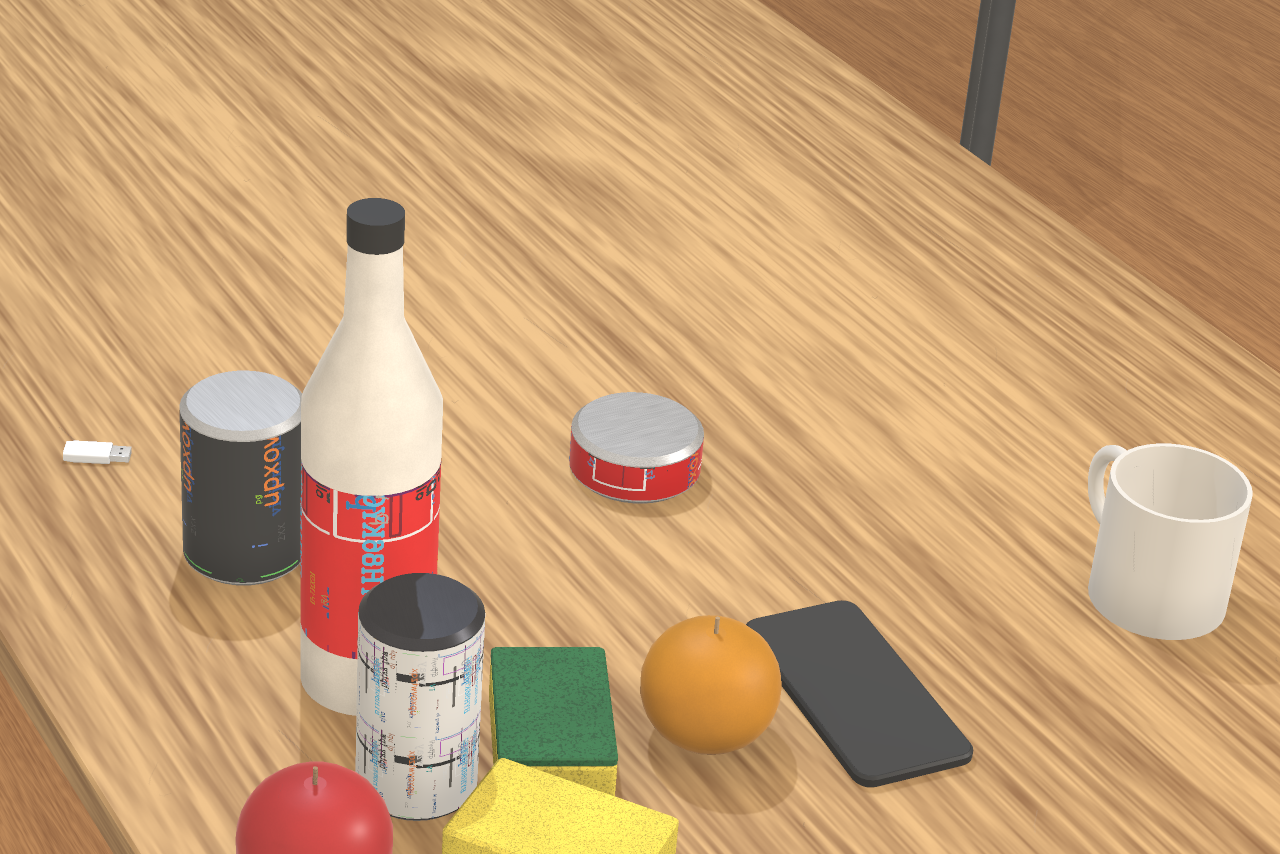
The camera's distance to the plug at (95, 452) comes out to one hundred seventy-four centimetres.
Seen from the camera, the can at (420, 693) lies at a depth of one hundred forty-three centimetres.
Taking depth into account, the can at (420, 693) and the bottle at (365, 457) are thirteen centimetres apart.
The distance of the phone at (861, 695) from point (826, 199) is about sixty-two centimetres.
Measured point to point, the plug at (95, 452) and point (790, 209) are sixty-one centimetres apart.
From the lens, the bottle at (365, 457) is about one hundred forty-five centimetres away.
